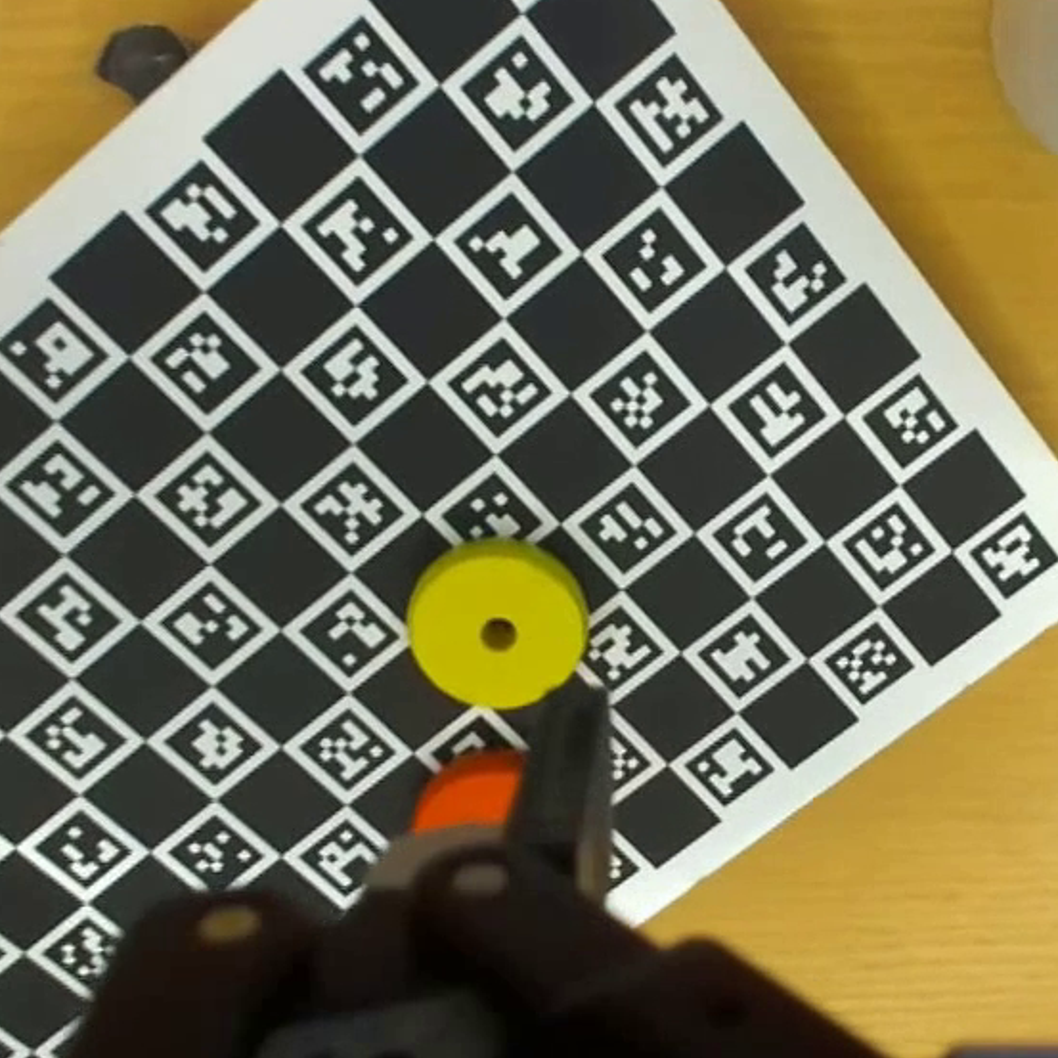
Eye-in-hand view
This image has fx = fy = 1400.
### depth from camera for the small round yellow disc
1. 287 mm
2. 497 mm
1

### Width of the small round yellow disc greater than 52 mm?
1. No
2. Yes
1

